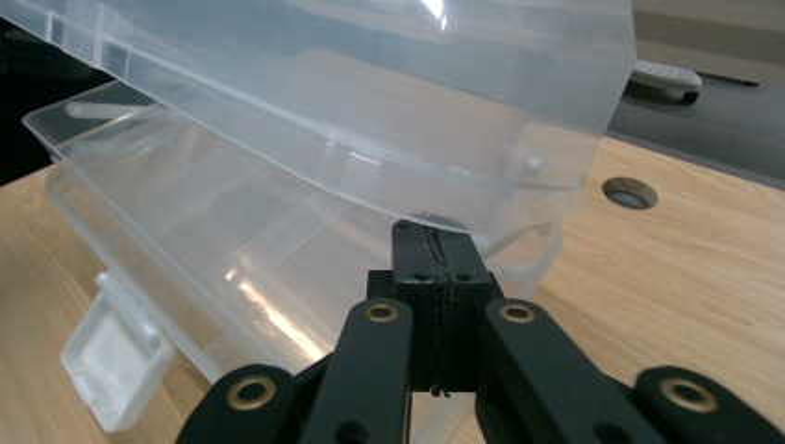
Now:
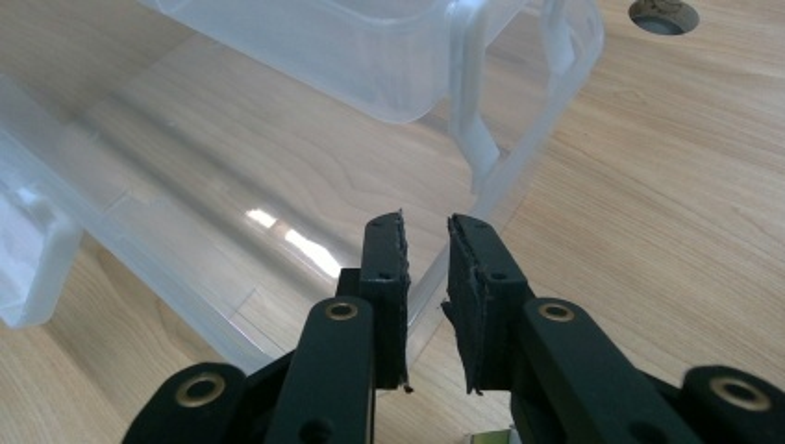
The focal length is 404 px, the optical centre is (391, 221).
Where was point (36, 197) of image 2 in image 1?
[154, 331]
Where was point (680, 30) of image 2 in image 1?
[645, 203]
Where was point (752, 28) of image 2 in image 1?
[700, 208]
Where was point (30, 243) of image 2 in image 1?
[133, 365]
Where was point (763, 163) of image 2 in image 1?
[716, 325]
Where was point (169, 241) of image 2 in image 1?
[217, 359]
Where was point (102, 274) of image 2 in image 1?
[158, 385]
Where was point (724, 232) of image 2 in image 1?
hidden
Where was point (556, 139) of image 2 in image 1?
[543, 292]
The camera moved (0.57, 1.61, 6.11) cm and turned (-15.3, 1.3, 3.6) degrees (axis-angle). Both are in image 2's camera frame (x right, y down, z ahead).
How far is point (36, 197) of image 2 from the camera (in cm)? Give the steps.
In image 1: (154, 331)
Lens distortion: small
With the camera's turn undone = (154, 331) rotated by (15.3, -1.3, -3.6) degrees = (155, 236)
Shift in x = 155 − 36 = 119 px
Pixels from centre = 155 − 391 = -236 px
Depth = (focal length × move right − pixels from centre × move ahead) / shift = (404 × 0.57 − (-236) × 6.11) / 119 = (230.28 − (-1441.96)) / 119 = 1672.24 / 119 = 14.1 cm
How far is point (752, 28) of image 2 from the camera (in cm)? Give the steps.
In image 1: (700, 208)
Lens distortion: small
With the camera's turn undone = (700, 208) rotated by (15.3, -1.3, -3.6) degrees = (696, 77)
Shift in x = 696 − 752 = -56 px
Pixels from centre = 696 − 391 = 305 px
Depth = (focal length × move right − pixels from centre × move ahead) / shift = (404 × 0.57 − 305 × 6.11) / (-56) = (230.28 − 1863.55) / (-56) = -1633.27 / (-56) = 29.2 cm
